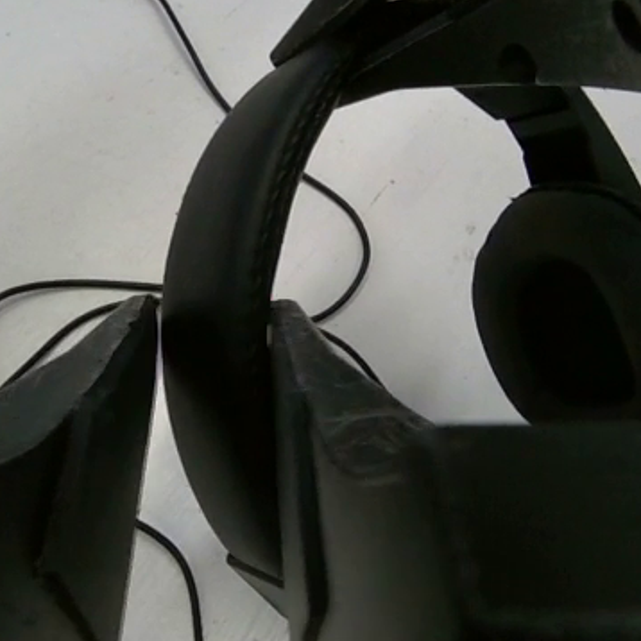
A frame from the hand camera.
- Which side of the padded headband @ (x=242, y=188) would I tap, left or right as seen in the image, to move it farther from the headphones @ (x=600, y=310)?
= right
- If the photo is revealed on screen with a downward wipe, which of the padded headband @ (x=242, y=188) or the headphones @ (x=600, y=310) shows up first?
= the padded headband
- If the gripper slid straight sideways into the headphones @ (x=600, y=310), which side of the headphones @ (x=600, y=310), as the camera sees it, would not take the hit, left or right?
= right
